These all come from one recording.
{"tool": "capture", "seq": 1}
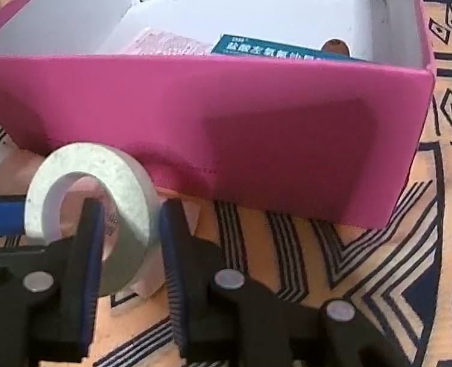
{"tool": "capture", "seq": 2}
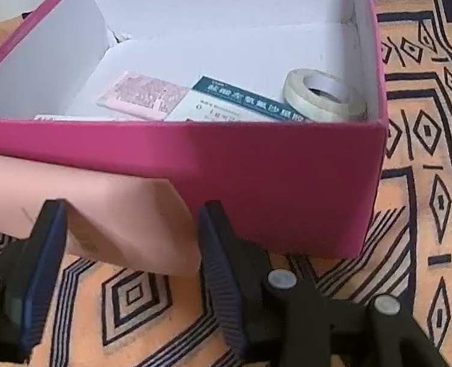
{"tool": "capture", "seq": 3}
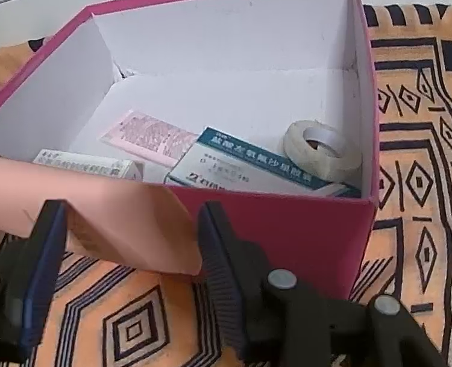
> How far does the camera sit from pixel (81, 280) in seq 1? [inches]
Approx. 3.1 inches
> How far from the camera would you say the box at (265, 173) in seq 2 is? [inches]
Approx. 6.2 inches
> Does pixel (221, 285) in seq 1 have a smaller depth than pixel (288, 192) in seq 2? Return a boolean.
True
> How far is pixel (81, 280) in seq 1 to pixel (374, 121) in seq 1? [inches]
Approx. 4.4 inches
